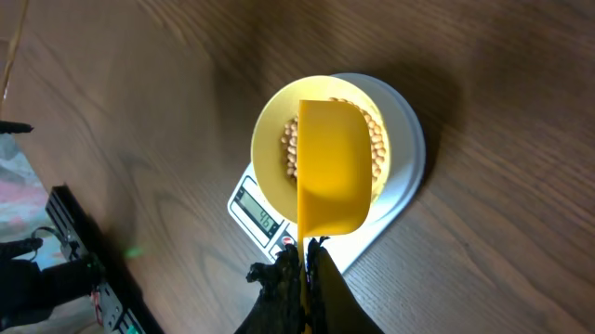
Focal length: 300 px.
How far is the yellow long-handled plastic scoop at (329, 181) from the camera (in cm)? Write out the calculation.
Actual size ≈ 2.4 cm
Endpoints: (297, 181), (371, 181)
Apparent size = 371 − 297 = 74 px
Depth = focal length × actual size ÷ apparent size = 300 × 2.4 ÷ 74 = 9.7 cm
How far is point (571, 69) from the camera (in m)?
0.221
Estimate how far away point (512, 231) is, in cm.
24.1
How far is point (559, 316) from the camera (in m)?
0.228
